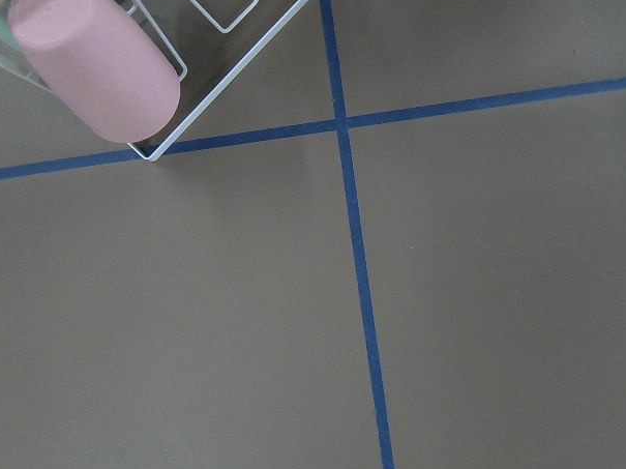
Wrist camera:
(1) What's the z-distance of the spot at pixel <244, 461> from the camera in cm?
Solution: 42.4 cm.
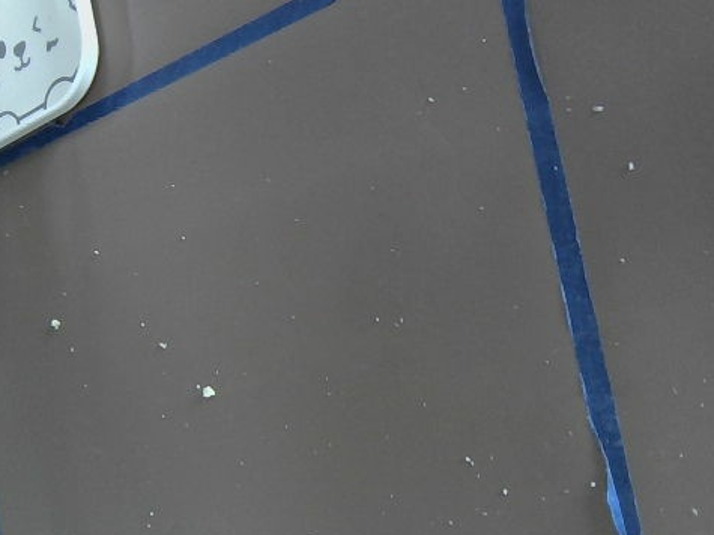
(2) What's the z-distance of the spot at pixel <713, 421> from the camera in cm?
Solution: 22.8 cm.
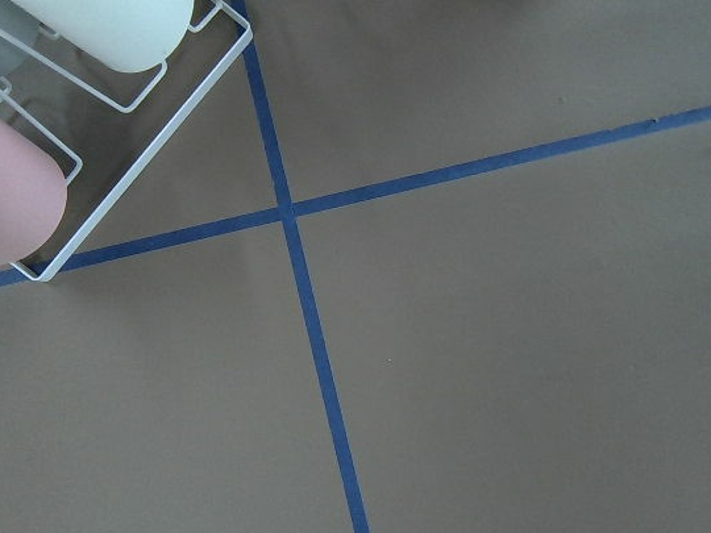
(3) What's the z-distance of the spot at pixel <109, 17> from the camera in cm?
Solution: 30.0 cm.
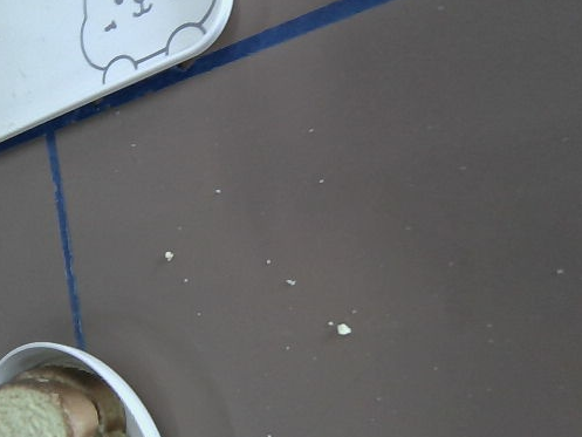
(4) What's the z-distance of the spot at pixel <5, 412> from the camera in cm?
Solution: 34.9 cm.
